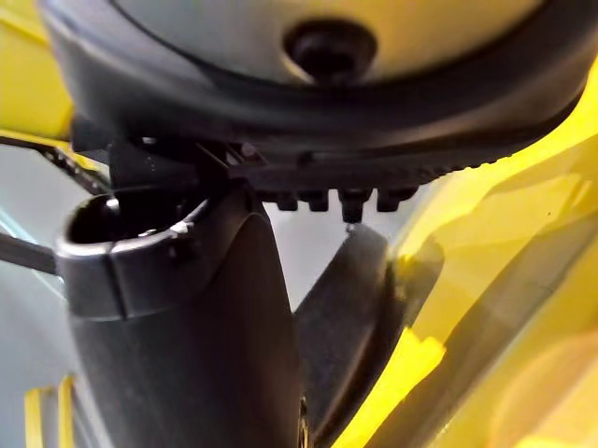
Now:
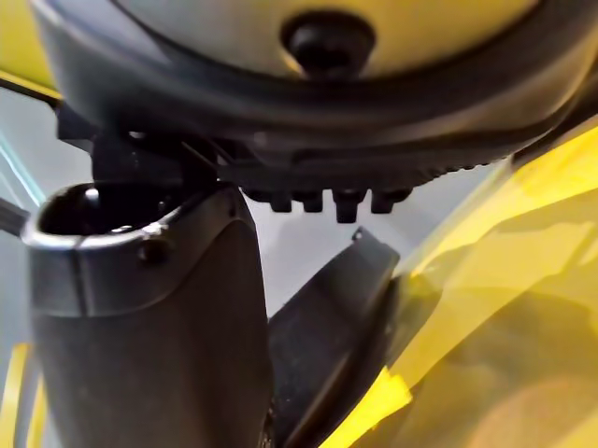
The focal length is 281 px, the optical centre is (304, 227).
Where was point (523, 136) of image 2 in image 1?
on the gripper
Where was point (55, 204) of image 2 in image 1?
on the gripper
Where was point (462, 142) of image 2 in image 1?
on the gripper
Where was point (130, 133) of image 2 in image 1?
on the gripper
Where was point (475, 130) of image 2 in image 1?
on the gripper
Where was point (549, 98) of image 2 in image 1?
on the gripper
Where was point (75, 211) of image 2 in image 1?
on the gripper
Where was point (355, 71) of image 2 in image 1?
on the gripper
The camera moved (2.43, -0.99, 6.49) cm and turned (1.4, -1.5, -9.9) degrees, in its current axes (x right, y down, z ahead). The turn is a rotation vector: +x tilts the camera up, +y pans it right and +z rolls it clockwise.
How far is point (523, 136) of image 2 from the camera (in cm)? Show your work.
Same point in image 1: it moves with the camera, so can't triangulate
Estimated depth ≈ 6.4 cm
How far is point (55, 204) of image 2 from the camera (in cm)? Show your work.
Same point in image 1: it moves with the camera, so can't triangulate
Estimated depth ≈ 6.0 cm
